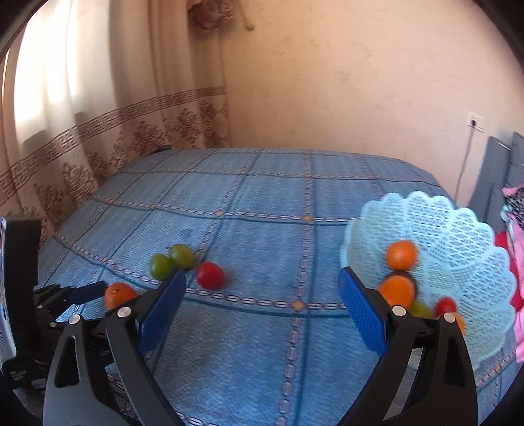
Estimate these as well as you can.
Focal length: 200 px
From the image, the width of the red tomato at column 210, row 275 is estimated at 1 in.
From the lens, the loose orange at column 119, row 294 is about 6 in away.
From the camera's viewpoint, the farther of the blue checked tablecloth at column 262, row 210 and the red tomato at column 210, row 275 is the blue checked tablecloth.
